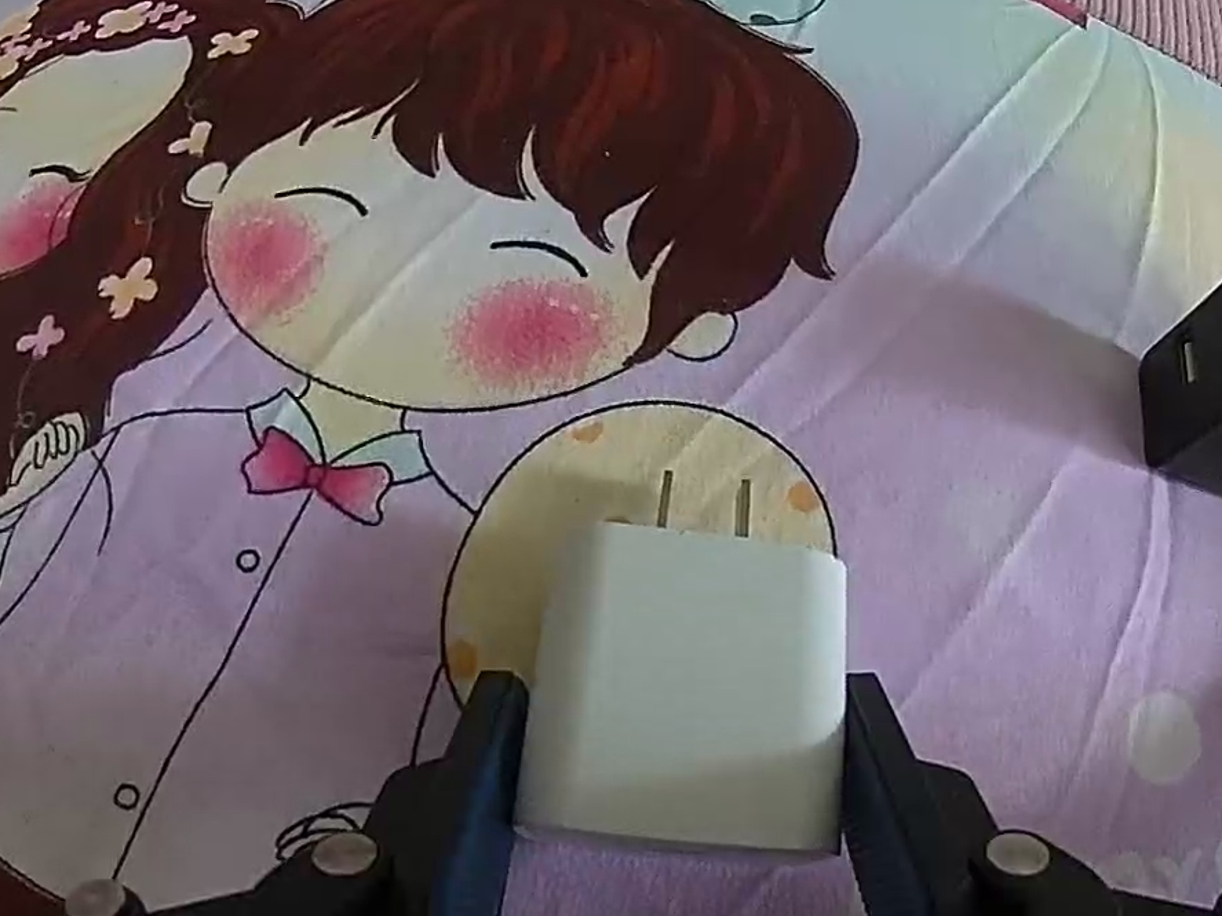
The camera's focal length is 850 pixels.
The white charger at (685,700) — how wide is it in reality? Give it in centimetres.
4.0 centimetres.
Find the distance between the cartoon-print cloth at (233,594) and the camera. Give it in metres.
0.121 metres.
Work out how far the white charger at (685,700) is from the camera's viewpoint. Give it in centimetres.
10.3 centimetres.
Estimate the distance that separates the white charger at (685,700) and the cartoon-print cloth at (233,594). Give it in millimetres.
74 millimetres.
